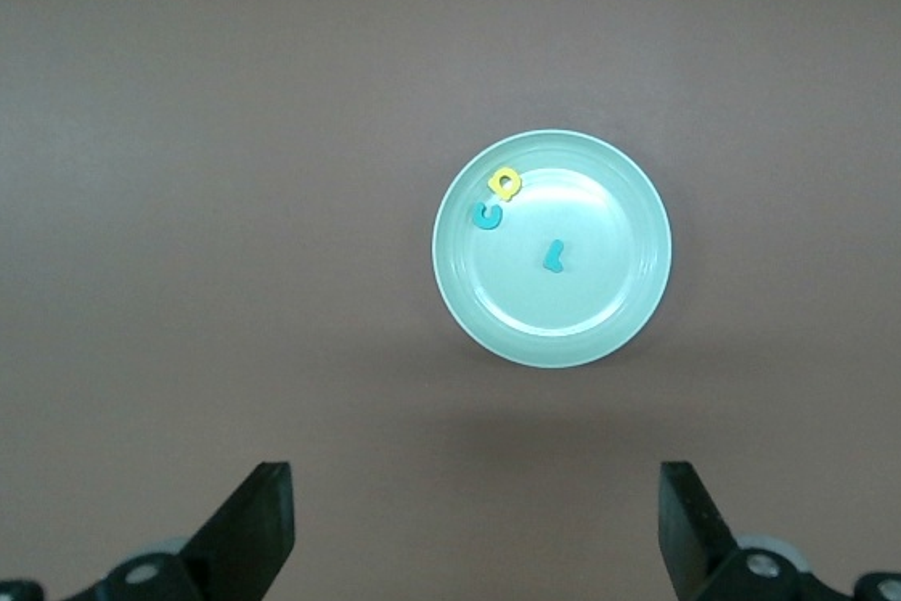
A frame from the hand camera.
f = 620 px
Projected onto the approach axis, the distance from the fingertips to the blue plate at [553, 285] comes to 37 cm.
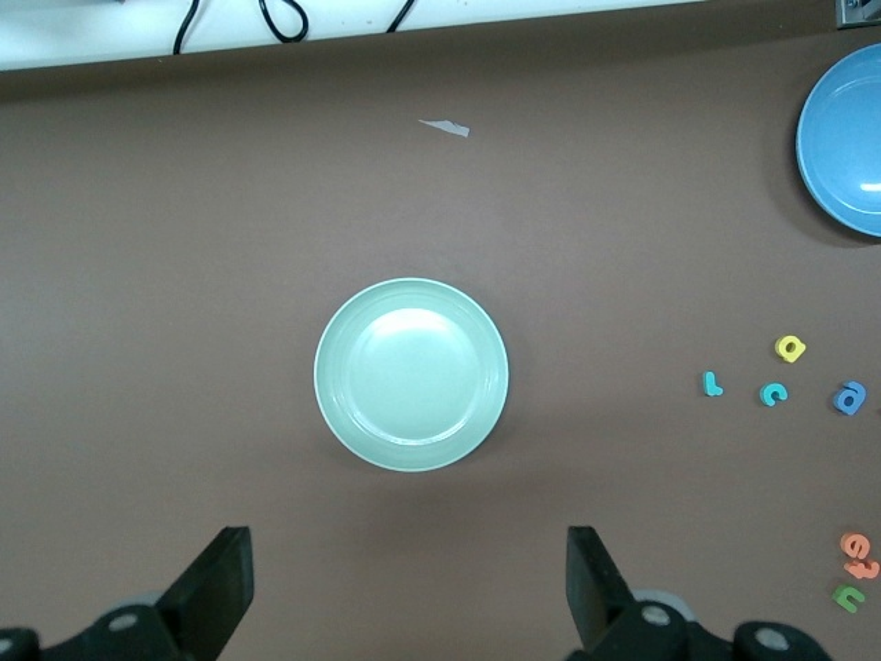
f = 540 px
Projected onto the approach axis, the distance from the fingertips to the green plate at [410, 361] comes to 40 cm.
